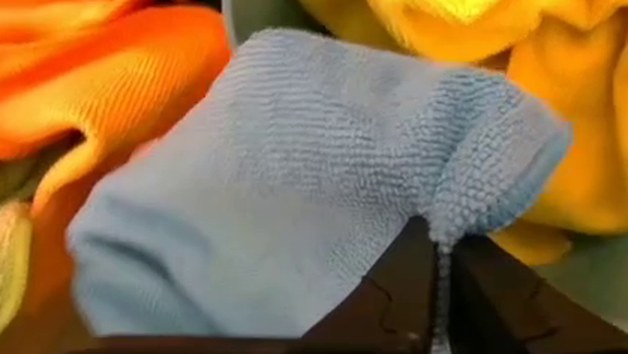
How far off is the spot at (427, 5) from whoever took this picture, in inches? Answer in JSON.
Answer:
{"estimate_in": 6.2}
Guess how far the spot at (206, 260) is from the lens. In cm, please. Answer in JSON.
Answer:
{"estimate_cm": 12.4}
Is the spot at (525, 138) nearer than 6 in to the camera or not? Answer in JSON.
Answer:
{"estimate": true}
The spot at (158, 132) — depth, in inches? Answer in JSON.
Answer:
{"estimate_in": 8.0}
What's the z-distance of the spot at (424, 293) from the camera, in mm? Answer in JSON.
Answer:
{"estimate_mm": 69}
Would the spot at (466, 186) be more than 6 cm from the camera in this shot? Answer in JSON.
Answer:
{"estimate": true}
